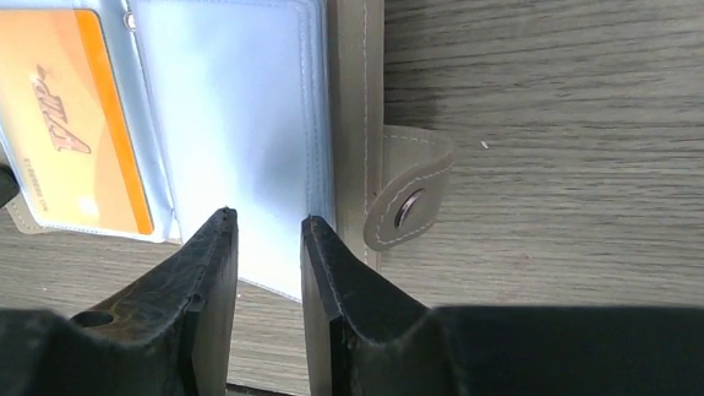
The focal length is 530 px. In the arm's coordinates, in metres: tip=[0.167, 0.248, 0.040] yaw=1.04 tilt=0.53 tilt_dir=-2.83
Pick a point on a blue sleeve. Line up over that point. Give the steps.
Blue sleeve: at (234, 117)
Spot straight below the gripper: (280, 210)
Offset right in the image ~ -0.014 m
Offset up in the image ~ 0.026 m
Image right, in the arm's axes = (cos(yaw), sin(yaw)) = (cos(1.04), sin(1.04)) = (0.506, 0.862)
Image up, in the arm's axes = (-sin(yaw), cos(yaw)) = (-0.862, 0.506)
Move = offset right * image right + offset up * image up = -0.014 * (0.506, 0.862) + 0.026 * (-0.862, 0.506) = (-0.029, 0.001) m
New position = tip + move = (0.167, 0.248) + (-0.029, 0.001) = (0.138, 0.249) m
Distance to move = sqrt((-0.029)**2 + 0.001**2) = 0.029 m
Lined up before moving (within 0.02 m)? 0.029 >= 0.02, so no
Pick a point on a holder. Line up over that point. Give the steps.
Holder: at (356, 80)
Spot straight below the gripper: (280, 210)
Offset right in the image ~ 0.018 m
Offset up in the image ~ 0.041 m
Image right, in the arm's axes = (cos(yaw), sin(yaw)) = (cos(1.04), sin(1.04)) = (0.506, 0.862)
Image up, in the arm's axes = (-sin(yaw), cos(yaw)) = (-0.862, 0.506)
Move = offset right * image right + offset up * image up = 0.018 * (0.506, 0.862) + 0.041 * (-0.862, 0.506) = (-0.026, 0.036) m
New position = tip + move = (0.167, 0.248) + (-0.026, 0.036) = (0.141, 0.284) m
Distance to move = sqrt((-0.026)**2 + 0.036**2) = 0.044 m
Lined up before moving (within 0.02 m)? 0.044 >= 0.02, so no
